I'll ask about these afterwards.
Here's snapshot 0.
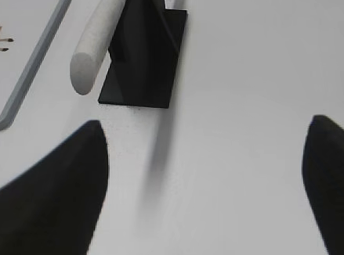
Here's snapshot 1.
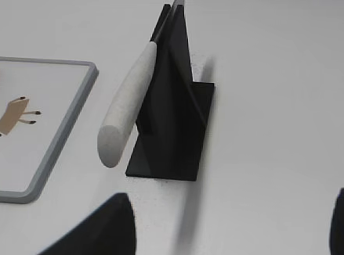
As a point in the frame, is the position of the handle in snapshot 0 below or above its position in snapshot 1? above
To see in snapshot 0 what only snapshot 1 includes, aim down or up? up
